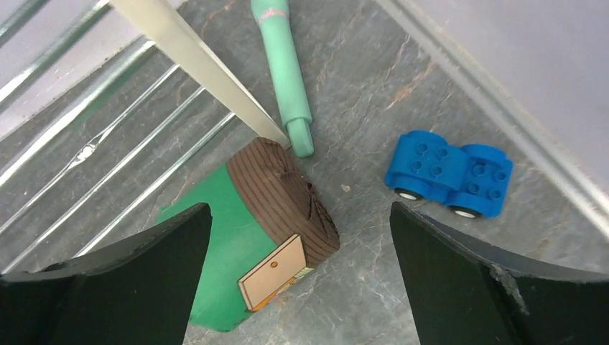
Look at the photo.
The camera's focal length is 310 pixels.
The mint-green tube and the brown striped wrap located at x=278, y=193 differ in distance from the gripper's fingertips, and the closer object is the brown striped wrap.
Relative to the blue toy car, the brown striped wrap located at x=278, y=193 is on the left in the image.
